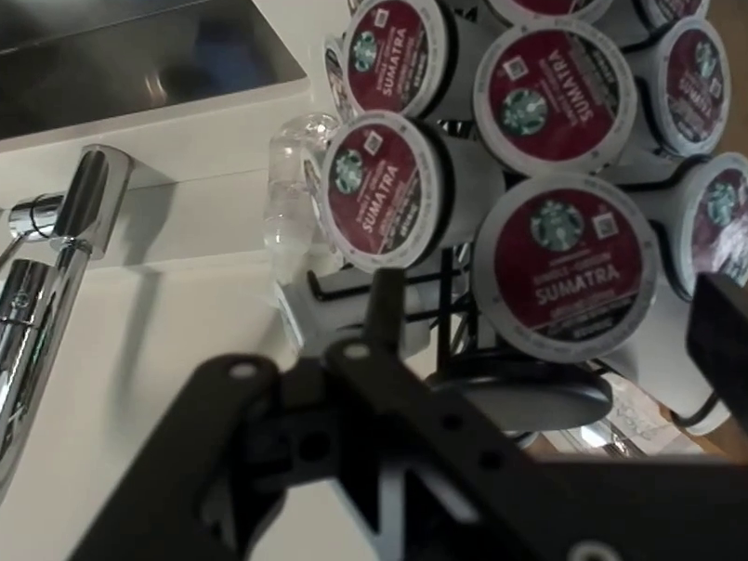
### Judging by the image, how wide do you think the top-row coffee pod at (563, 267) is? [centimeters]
Looks like 4.9 centimeters.

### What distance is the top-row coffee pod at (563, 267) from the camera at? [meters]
Somewhere near 0.175 meters.

